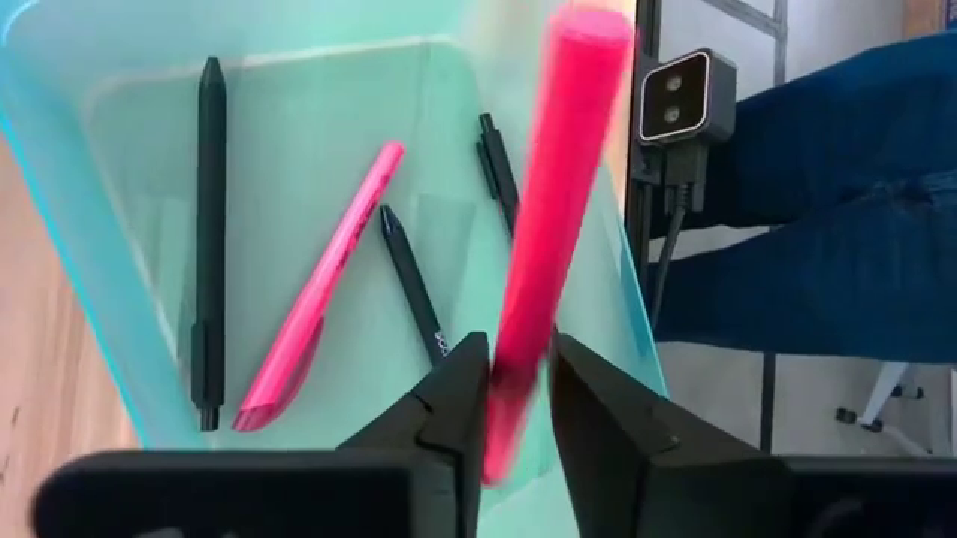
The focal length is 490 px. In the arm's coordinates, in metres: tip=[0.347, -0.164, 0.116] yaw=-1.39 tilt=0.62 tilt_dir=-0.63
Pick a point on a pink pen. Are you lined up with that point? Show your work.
Pink pen: at (546, 224)
Spot straight below the gripper: (374, 329)
Gap right in the image ≈ -0.015 m (measured parallel to the ground, though from here the point appears right of the landing spot)
Gap up in the image ≈ 0.024 m
Image right, in the arm's axes = (cos(yaw), sin(yaw)) = (cos(-1.39), sin(-1.39)) = (0.180, -0.984)
Image up, in the arm's axes = (-sin(yaw), cos(yaw)) = (0.984, 0.180)
Move = gap right × image right + gap up × image up = -0.015 × (0.180, -0.984) + 0.024 × (0.984, 0.180) = (0.021, 0.019) m
Goal = tip + move = (0.347, -0.164) + (0.021, 0.019) = (0.368, -0.145) m
Distance to move = √(0.021² + 0.019²) = 0.028 m
Lined up (within 0.02 m)? 0.028 ≥ 0.02, so no
